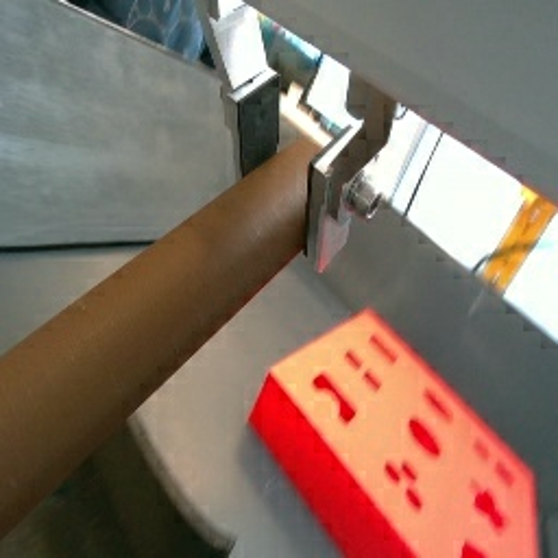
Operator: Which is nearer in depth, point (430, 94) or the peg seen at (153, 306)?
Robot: Point (430, 94).
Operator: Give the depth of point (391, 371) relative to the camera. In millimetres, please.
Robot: About 386 millimetres.
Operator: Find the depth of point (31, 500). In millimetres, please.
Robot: About 95 millimetres.
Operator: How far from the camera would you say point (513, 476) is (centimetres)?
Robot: About 35.7 centimetres.
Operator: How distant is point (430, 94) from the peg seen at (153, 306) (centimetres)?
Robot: About 8.6 centimetres.
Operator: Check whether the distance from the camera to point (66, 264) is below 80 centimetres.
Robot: Yes.
